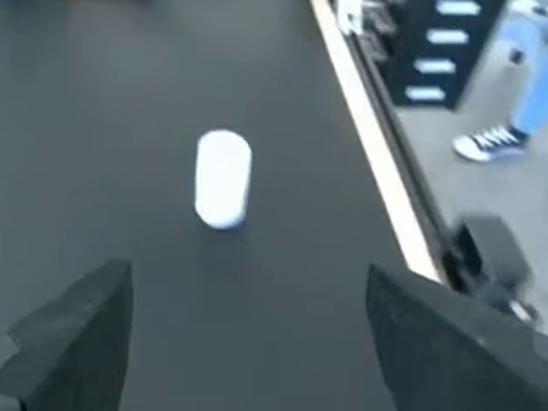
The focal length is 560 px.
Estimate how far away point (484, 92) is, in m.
1.898
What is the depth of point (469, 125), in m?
1.774
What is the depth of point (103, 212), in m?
0.398
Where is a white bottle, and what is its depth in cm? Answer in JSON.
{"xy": [224, 156], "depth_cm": 35.3}
